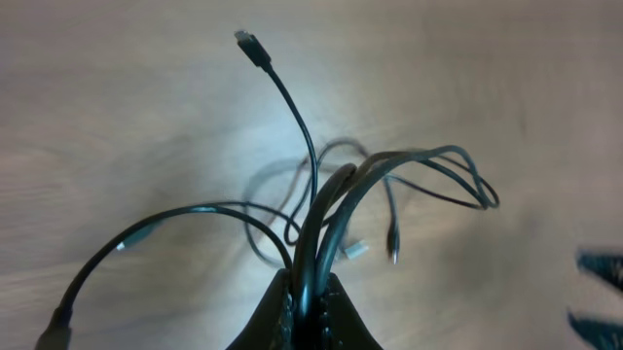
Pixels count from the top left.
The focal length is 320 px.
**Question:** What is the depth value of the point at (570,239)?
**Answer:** 508 mm

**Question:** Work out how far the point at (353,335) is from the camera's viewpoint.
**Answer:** 59 mm

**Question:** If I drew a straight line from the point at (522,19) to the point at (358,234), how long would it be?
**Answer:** 441 mm

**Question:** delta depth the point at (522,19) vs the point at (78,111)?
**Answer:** 165 mm

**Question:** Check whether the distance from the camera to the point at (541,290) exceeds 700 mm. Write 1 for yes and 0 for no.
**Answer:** 0

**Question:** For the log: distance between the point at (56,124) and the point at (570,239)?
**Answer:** 731 mm

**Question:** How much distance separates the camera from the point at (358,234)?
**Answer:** 415 mm

